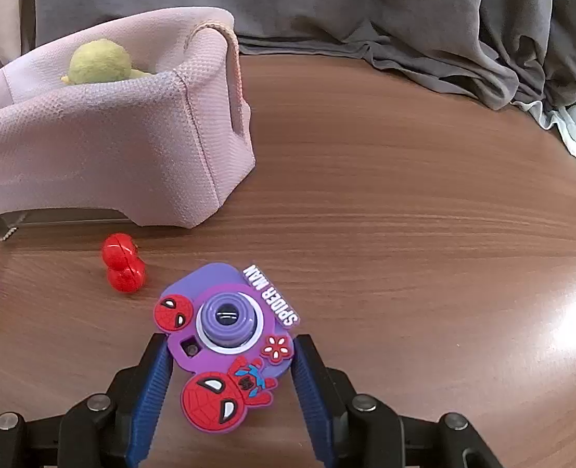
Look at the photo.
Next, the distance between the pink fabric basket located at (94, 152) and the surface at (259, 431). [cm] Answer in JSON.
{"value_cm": 15.5}

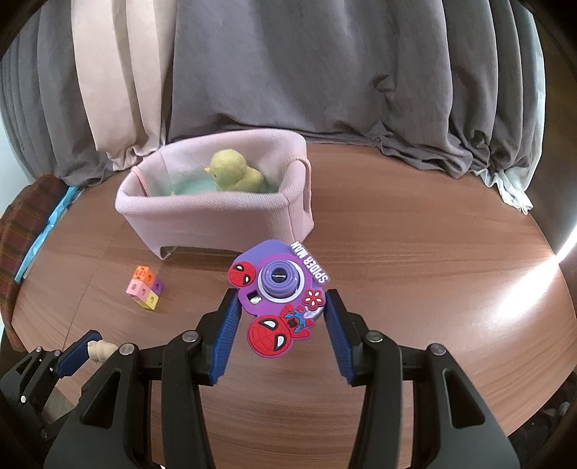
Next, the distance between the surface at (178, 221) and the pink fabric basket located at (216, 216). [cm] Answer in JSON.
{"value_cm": 4.8}

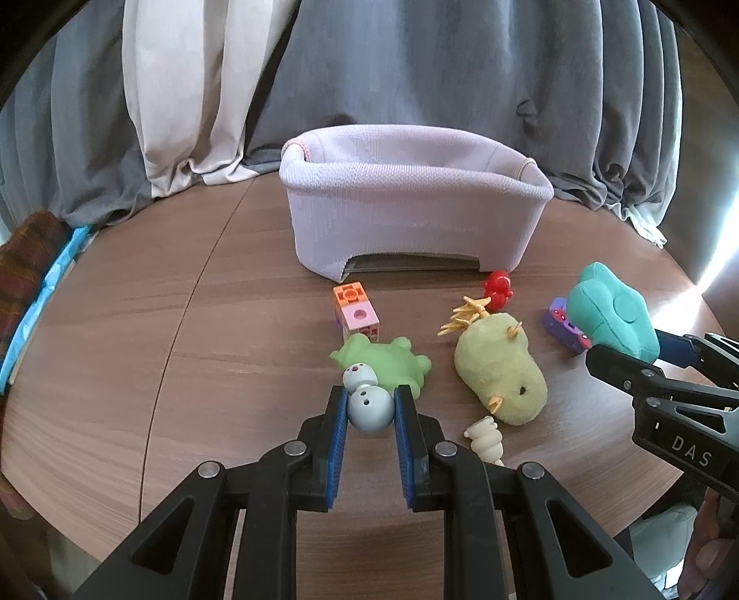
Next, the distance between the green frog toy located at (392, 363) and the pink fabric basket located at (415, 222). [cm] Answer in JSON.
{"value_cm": 11.5}

